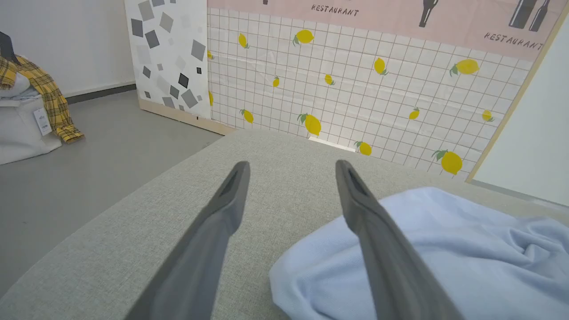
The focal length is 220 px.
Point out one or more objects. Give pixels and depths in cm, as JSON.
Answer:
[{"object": "lemon-patterned tiled panel", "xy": [355, 89], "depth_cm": 87.5}, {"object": "yellow plaid cloth", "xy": [45, 94], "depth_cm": 86.3}, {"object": "garment", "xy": [444, 258], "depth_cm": 22.0}]

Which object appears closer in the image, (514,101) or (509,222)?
(509,222)

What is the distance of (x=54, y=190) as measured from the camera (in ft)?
2.466

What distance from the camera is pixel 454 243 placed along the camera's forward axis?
229 millimetres

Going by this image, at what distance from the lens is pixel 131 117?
1.309 meters

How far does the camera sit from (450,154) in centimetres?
84.9

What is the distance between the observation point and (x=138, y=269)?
20.6 centimetres

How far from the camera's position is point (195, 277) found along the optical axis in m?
0.059

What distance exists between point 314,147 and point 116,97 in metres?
1.736

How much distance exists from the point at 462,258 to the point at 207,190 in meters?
0.317

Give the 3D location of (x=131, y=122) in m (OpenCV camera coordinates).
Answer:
(-0.894, -0.169, 1.248)

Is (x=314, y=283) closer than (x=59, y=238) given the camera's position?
Yes

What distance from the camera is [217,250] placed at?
0.073 metres

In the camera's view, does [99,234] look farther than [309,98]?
No

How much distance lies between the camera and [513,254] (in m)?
0.215

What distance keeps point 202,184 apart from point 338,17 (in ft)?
2.567

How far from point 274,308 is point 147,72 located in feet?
4.639

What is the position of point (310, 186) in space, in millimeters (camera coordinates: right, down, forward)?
(42, 55, 338)
